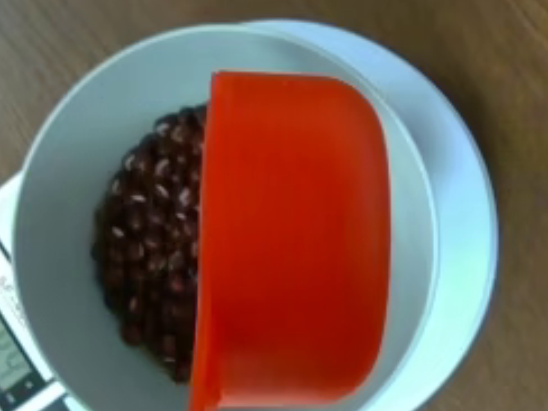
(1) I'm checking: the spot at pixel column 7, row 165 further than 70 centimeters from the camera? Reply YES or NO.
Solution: NO
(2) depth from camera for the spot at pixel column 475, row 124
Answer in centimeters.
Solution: Around 27.7 centimeters
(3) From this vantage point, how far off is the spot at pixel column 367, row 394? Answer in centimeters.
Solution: Around 19.8 centimeters
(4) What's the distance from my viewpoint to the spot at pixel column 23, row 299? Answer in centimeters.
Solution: Around 20.7 centimeters
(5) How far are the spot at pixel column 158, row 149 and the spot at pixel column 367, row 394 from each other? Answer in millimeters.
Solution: Around 104 millimeters
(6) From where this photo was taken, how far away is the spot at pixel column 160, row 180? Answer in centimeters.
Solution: Around 24.0 centimeters
